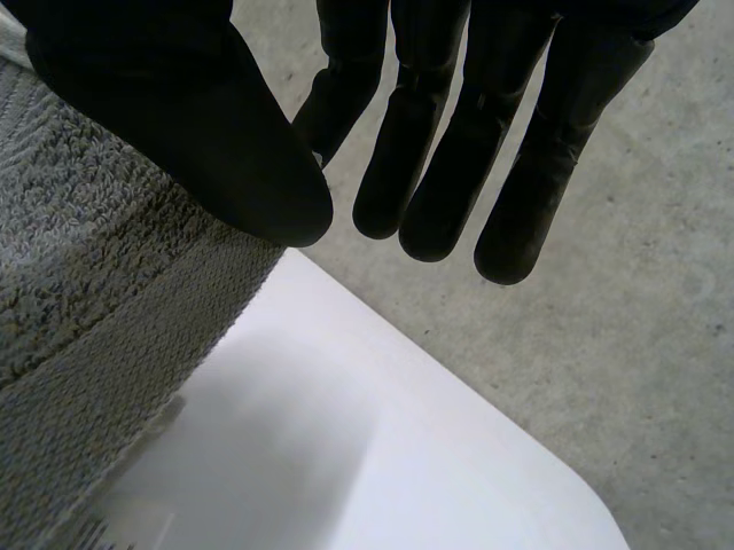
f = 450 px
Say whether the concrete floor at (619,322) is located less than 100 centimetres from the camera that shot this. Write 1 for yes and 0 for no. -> 1
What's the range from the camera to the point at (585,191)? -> Maybe 45.8 centimetres.
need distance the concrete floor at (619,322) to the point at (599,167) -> Close to 16.1 centimetres.
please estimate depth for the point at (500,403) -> 49.9 centimetres from the camera.
